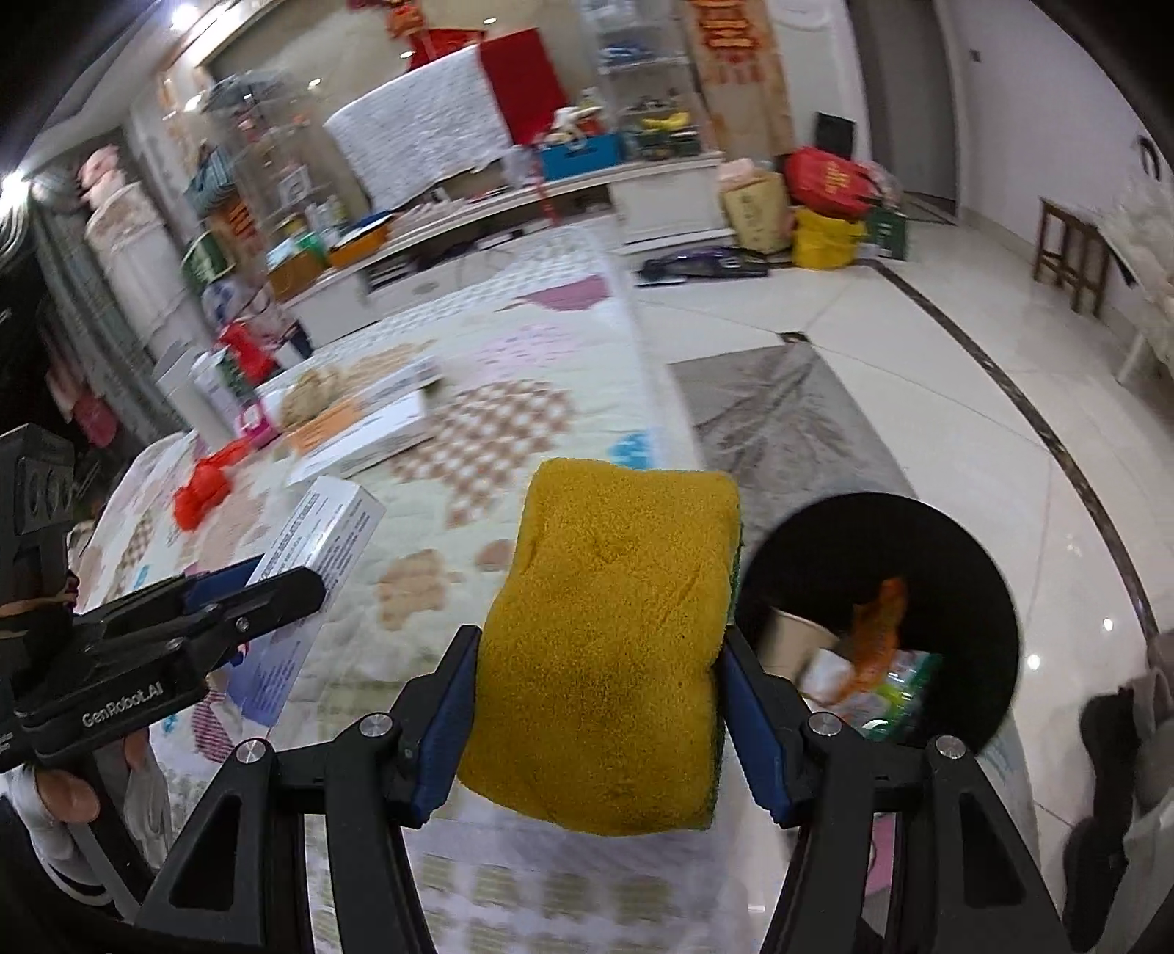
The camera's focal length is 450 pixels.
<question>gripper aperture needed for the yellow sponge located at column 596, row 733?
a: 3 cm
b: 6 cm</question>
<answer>b</answer>
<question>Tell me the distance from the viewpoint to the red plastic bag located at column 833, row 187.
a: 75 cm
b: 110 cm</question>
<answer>b</answer>
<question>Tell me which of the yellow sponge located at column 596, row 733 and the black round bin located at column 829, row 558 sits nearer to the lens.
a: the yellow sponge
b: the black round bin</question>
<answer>a</answer>
